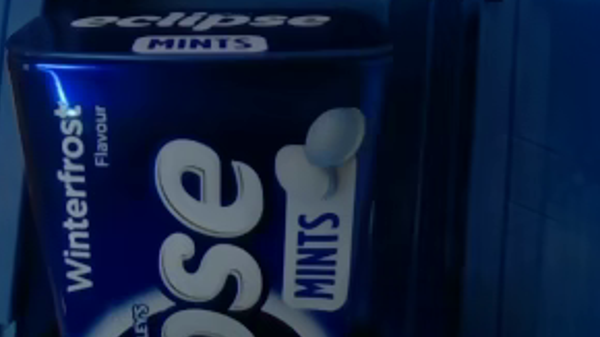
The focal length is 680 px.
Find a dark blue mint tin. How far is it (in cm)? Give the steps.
Pixel: (197, 112)
Edges: (44, 247), (356, 247)
Span in the image = 356 - 44 = 312 px
Physical span: about 3.1 cm
Distance = focal length * physical span / span in the image = 680 * 3.1 / 312 = 6.8 cm
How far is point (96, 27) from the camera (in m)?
0.068
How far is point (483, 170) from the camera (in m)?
0.129
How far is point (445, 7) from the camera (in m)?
0.155
